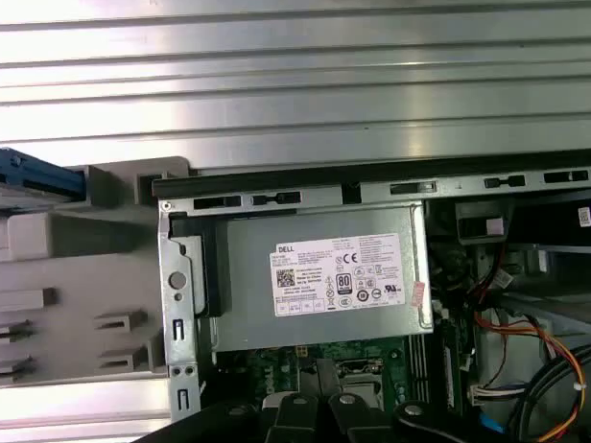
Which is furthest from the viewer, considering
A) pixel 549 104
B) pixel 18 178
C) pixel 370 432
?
pixel 549 104

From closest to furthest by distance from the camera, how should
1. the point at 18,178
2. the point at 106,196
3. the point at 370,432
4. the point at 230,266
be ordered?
the point at 370,432
the point at 230,266
the point at 18,178
the point at 106,196

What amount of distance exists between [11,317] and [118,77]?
0.851ft

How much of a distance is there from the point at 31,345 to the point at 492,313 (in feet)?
1.445

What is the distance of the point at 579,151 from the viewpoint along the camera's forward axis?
8.66 inches

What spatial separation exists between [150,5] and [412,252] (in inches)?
14.29

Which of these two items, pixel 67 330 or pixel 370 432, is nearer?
pixel 370 432

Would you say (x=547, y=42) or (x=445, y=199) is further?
(x=547, y=42)

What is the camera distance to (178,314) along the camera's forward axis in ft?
0.673

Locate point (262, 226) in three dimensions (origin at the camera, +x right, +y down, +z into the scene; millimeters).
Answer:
(-19, 3, 222)

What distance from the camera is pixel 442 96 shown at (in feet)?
1.282

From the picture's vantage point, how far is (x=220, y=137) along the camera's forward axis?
38.3 centimetres

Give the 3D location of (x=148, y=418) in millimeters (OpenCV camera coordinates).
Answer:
(-145, 195, 369)

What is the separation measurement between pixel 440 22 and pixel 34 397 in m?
0.559

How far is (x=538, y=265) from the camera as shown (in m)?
0.374

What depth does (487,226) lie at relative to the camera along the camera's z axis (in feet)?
0.756

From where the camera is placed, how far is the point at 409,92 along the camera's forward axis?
1.281 ft

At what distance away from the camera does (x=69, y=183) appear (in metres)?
0.314

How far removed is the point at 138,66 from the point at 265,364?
1.058ft

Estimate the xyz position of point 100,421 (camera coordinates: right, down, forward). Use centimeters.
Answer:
(-19.2, 19.7, 36.8)

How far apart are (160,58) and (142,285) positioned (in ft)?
0.752

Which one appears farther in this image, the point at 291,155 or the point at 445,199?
the point at 291,155

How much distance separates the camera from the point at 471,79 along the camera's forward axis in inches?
15.45
